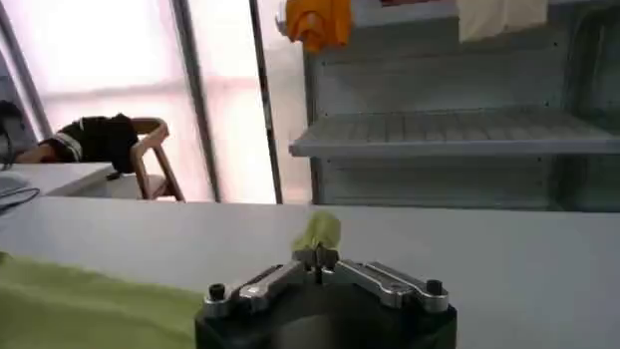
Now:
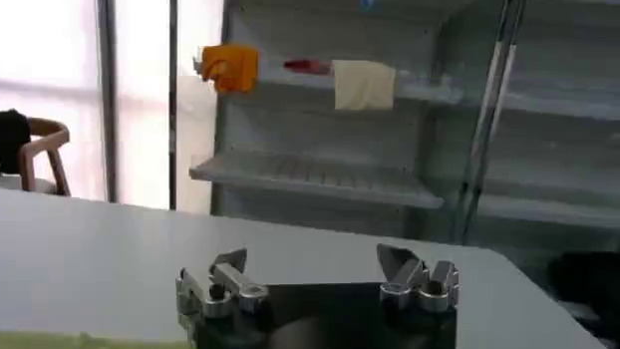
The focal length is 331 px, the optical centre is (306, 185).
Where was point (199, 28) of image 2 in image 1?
out of view
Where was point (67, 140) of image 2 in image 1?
[167, 134]
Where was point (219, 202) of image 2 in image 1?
[321, 176]
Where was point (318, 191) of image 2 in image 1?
[445, 151]
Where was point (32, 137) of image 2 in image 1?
[138, 136]
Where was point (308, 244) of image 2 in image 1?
[499, 239]
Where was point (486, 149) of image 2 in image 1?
out of view
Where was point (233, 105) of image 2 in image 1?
[325, 65]
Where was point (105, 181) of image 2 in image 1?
[206, 169]
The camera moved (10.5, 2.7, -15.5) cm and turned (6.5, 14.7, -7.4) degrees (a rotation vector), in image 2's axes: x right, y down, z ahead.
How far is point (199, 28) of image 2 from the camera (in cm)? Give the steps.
In image 1: out of view, so can't triangulate
Depth by eye ≈ 161.7 cm
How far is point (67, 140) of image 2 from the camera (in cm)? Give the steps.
In image 1: (167, 134)
Lens distortion: small
Without the rotation = (167, 134) rotated by (-6.5, -14.7, 7.4) degrees = (63, 141)
Shift in x = 63 - 67 = -4 px, too small to triangulate
Depth by eye ≈ 156.5 cm
